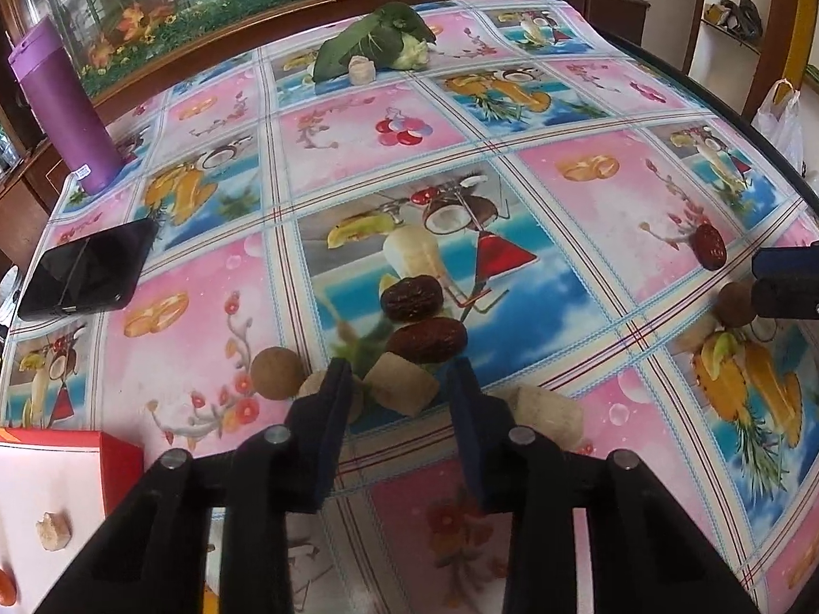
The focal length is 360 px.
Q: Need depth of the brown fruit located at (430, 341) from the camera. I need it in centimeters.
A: 13.6 cm
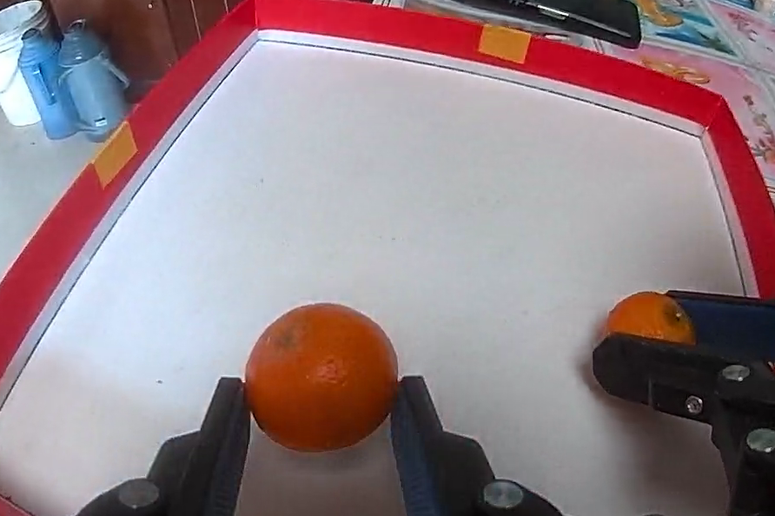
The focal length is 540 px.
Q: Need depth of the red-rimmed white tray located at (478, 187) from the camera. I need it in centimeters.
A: 20.1 cm
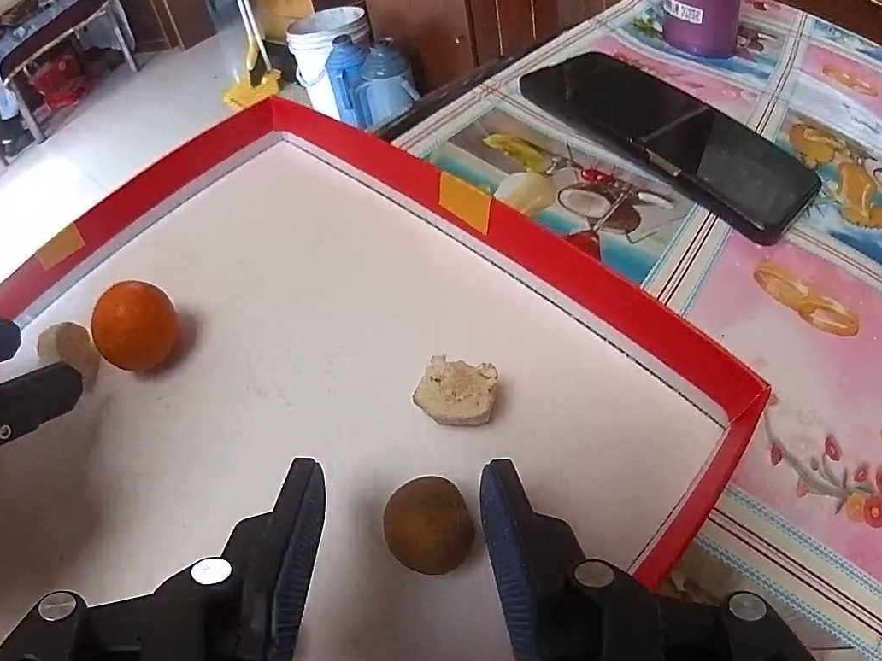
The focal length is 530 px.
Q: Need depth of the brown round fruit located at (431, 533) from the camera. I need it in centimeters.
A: 12.2 cm
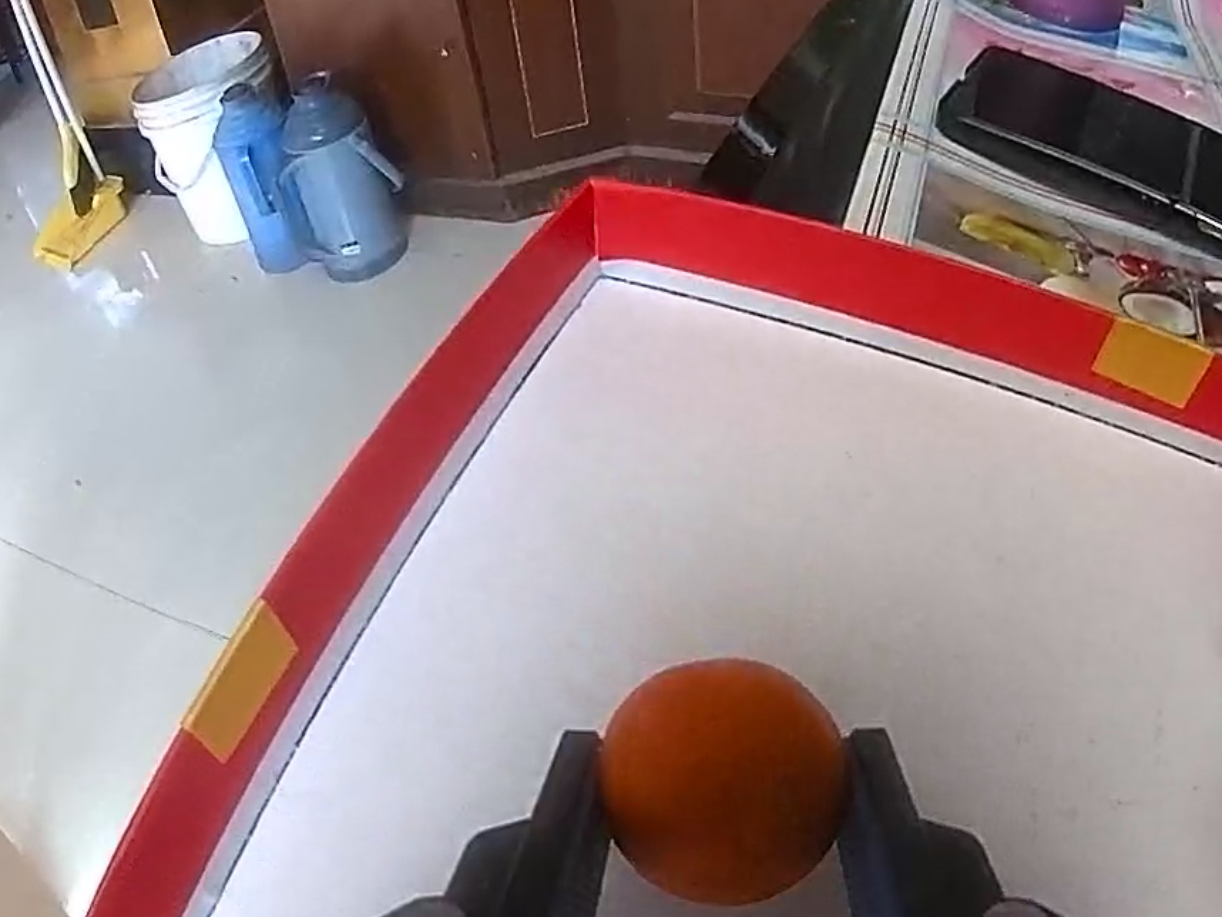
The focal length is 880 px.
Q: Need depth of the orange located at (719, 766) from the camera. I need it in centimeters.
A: 10.5 cm
